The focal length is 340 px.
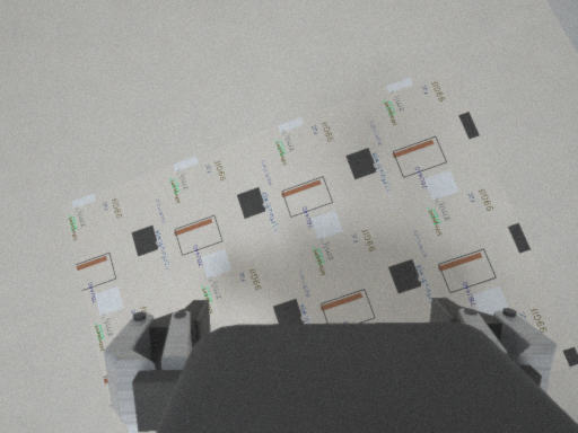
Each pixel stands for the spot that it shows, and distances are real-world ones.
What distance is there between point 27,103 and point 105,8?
0.097m

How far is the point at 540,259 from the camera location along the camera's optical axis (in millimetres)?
219

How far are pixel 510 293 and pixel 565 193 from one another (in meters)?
0.075

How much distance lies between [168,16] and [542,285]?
32.6cm

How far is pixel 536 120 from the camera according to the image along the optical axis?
0.230m

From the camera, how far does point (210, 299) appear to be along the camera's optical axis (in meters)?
0.236

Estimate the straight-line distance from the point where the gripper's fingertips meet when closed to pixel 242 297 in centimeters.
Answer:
9.6

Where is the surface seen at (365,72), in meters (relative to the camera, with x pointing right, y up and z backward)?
(0.054, 0.103, -0.246)

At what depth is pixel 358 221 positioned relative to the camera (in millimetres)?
233

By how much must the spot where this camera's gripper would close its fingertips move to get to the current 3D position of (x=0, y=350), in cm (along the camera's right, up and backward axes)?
(-22.0, -5.1, -9.7)

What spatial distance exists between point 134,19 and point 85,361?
25.8 centimetres

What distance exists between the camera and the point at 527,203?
22.4cm

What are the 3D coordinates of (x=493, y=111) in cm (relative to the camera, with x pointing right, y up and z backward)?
(13.9, 7.2, -23.3)

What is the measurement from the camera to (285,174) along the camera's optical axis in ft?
0.794

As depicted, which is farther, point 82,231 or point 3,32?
point 3,32

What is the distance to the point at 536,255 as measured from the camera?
0.220 meters

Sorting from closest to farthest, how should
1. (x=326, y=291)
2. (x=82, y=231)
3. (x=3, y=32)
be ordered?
(x=326, y=291), (x=82, y=231), (x=3, y=32)

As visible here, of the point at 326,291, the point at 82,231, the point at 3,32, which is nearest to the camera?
the point at 326,291

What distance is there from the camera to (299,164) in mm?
242

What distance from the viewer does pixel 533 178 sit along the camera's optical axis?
8.88 inches

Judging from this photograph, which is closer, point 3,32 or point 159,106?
point 159,106

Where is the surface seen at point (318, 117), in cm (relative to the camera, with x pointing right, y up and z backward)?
(2.1, 7.0, -24.5)

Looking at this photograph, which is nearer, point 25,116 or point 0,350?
point 0,350

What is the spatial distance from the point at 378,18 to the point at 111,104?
20.9cm

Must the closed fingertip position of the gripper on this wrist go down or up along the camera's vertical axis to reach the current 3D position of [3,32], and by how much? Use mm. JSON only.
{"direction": "up", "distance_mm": 195}

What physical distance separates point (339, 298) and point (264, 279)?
0.169 ft
